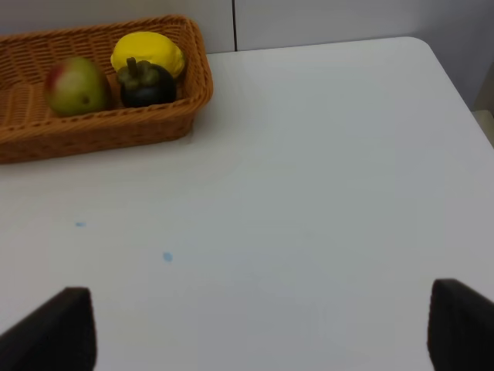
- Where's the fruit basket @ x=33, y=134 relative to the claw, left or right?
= left
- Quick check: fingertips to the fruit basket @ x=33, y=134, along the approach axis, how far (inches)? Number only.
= 14.3
